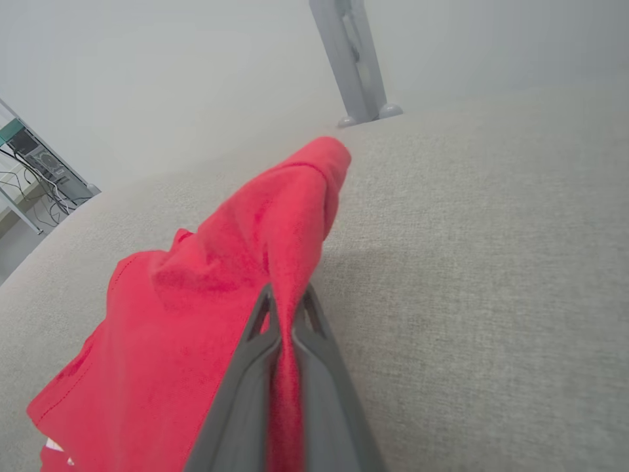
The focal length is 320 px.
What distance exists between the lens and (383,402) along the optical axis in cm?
13.7

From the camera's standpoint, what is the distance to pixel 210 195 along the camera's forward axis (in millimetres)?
350

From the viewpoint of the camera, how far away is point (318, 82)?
0.573 metres

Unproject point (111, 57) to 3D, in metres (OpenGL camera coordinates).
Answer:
(-0.418, 0.371, -0.613)

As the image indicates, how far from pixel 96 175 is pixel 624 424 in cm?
112.7

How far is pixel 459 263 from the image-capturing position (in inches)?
6.76

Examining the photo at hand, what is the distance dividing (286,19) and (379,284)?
19.76 inches

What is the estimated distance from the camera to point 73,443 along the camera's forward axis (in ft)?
0.495

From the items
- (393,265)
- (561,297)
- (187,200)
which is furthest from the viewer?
(187,200)

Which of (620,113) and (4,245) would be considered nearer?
(620,113)

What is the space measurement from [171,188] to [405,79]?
0.410m

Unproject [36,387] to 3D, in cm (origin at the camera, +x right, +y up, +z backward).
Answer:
(-21.8, -12.0, -22.6)

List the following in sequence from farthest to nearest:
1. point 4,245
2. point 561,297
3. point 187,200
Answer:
point 4,245 → point 187,200 → point 561,297

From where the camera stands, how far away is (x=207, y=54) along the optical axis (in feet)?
1.894

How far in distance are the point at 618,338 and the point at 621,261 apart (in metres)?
0.039

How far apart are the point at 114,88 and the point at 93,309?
615 millimetres

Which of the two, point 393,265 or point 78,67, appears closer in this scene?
point 393,265

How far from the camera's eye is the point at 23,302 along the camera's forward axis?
35.3cm

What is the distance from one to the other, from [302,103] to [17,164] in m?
1.562

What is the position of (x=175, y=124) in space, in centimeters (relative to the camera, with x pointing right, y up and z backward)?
(-32.3, 25.9, -71.7)

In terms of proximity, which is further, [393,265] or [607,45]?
[607,45]

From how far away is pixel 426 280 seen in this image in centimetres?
17.1

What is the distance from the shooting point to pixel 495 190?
0.661ft
